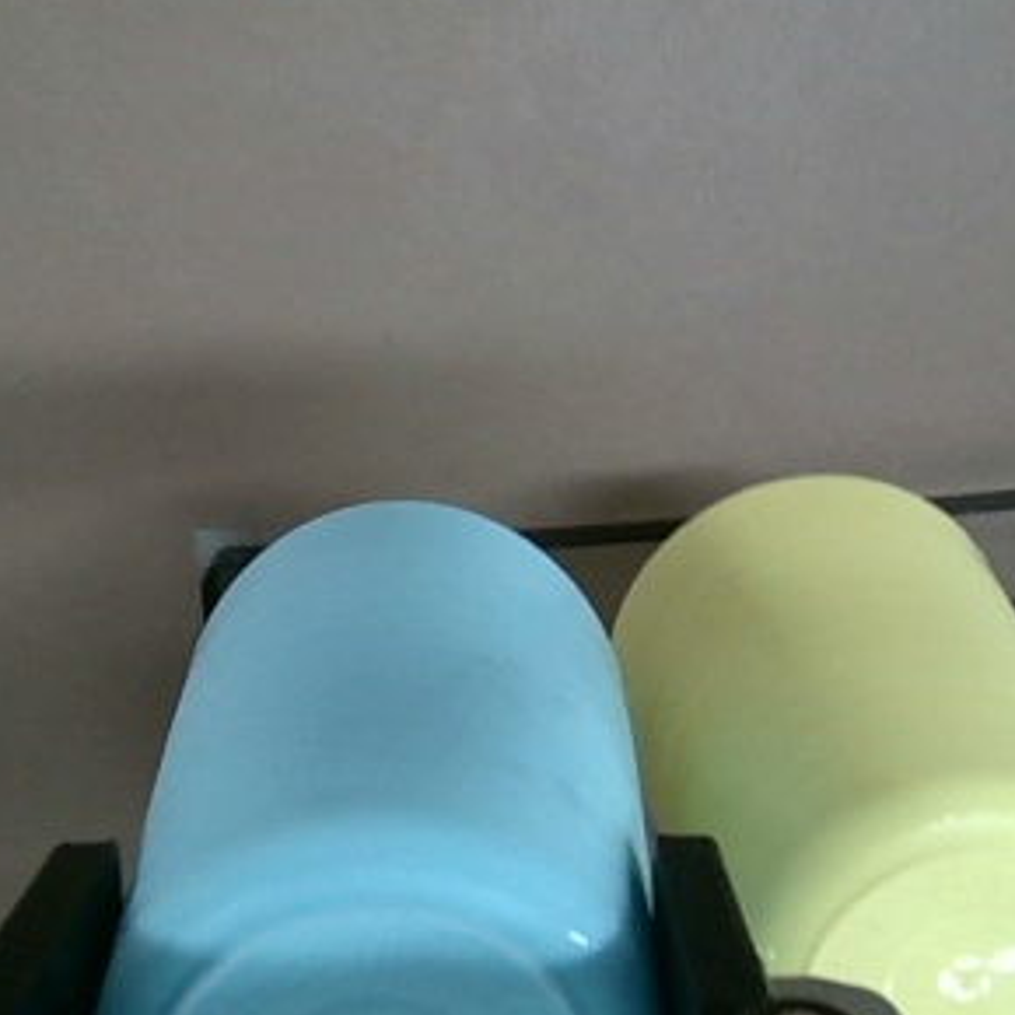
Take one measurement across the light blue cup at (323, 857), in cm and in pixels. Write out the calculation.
Real span ≈ 5.4 cm
Opposite edges: (141, 857), (645, 857)
Span in the image = 645 - 141 = 504 px
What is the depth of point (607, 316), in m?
0.324
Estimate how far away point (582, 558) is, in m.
0.331
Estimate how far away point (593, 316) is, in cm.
32.4
